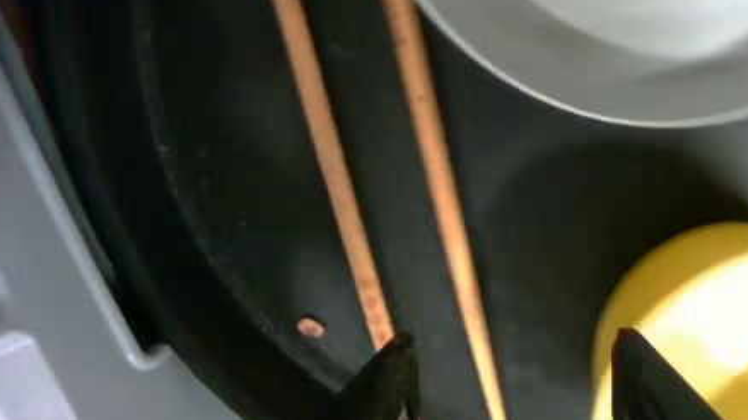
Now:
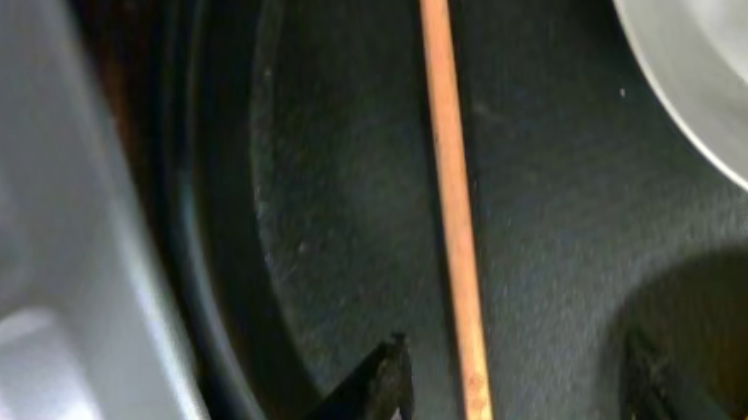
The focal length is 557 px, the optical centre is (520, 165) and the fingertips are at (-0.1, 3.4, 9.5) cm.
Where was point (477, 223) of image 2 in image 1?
[345, 143]
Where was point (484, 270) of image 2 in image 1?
[358, 182]
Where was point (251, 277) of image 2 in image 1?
[166, 218]
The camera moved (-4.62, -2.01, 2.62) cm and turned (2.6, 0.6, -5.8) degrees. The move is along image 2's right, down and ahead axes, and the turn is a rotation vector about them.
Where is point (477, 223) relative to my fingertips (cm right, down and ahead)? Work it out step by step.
Same point in image 1: (345, 143)
Lens distortion: small
Without the rotation = (345, 143) rotated by (-2.6, -0.6, 5.8) degrees = (341, 150)
Shift in x = 341 - 477 = -136 px
Pixels from centre = 341 - 520 = -179 px
Depth = (focal length * move right - pixels from centre * move ahead) / shift = (557 * (-4.62) - (-179) * 2.62) / (-136) = (-2573.34 - (-468.98)) / (-136) = -2104.36 / (-136) = 15.5 cm
Right of the camera = (x - centre x) * depth / focal length = (477 - 520) * 15.5 / 557 = -1.2 cm
Down from the camera = (y - centre y) * depth / focal length = (223 - 165) * 15.5 / 557 = 1.6 cm
Offset = (right, down, depth) - fingertips = (-1.2, 1.6, 15.5) - (-0.1, 3.4, 9.5) = (-1.1, -1.8, 6.0) cm
Between the fingers? no
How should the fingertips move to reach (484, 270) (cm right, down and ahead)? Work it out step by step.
Same point in image 1: (358, 182)
Lens distortion: small
Without the rotation = (358, 182) rotated by (-2.6, -0.6, 5.8) degrees = (349, 191)
Shift in x = 349 - 484 = -135 px
Pixels from centre = 349 - 520 = -171 px
Depth = (focal length * move right - pixels from centre * move ahead) / shift = (557 * (-4.62) - (-171) * 2.62) / (-135) = (-2573.34 - (-448.02)) / (-135) = -2125.32 / (-135) = 15.7 cm
Right of the camera = (x - centre x) * depth / focal length = (484 - 520) * 15.7 / 557 = -1.0 cm
Down from the camera = (y - centre y) * depth / focal length = (270 - 165) * 15.7 / 557 = 3.0 cm
Offset = (right, down, depth) - fingertips = (-1.0, 3.0, 15.7) - (-0.1, 3.4, 9.5) = (-0.9, -0.4, 6.2) cm
Between the fingers? no
